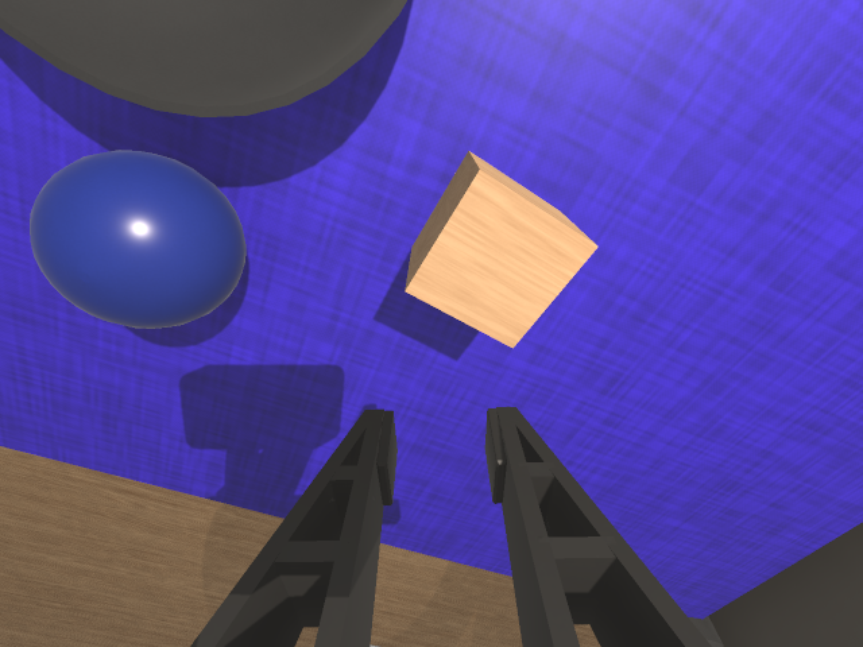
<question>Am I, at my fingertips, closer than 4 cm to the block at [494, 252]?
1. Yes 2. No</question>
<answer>2</answer>
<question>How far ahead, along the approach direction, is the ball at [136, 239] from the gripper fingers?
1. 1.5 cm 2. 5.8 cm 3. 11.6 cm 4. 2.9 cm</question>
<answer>2</answer>
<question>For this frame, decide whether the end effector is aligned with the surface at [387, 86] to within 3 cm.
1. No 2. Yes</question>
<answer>1</answer>
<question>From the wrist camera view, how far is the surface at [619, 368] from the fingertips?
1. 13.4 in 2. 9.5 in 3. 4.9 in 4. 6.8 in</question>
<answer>4</answer>
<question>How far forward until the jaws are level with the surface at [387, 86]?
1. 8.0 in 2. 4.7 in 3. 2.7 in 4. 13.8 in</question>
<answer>2</answer>
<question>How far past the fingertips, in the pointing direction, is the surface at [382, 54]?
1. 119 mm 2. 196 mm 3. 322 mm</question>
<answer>1</answer>
